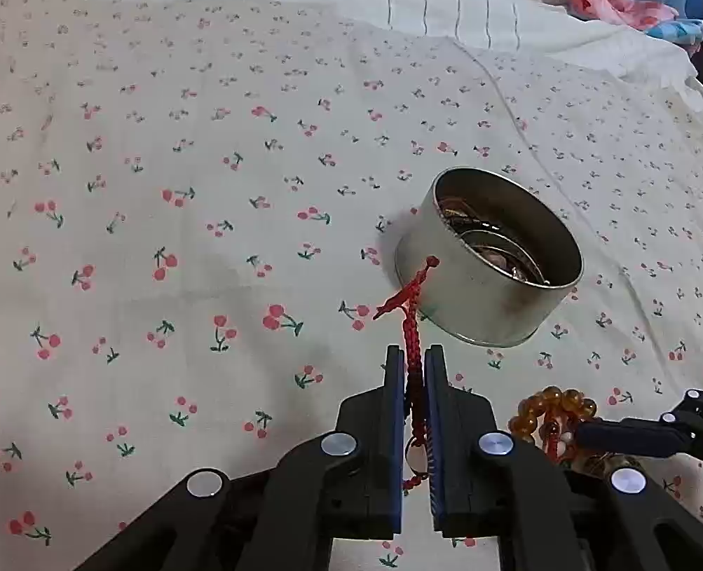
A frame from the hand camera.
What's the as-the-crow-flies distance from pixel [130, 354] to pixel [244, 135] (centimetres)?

The distance separating pixel [130, 354] and pixel [244, 135] is roughly 15.3 centimeters.

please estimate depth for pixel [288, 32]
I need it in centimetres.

From the viewpoint of this photo, pixel [288, 32] is 37.5 centimeters away.

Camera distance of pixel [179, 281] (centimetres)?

The estimated depth of pixel [179, 281] from the camera is 19.3 centimeters.

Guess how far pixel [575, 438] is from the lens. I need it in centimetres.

The image puts pixel [575, 438] at a depth of 18.8 centimeters.

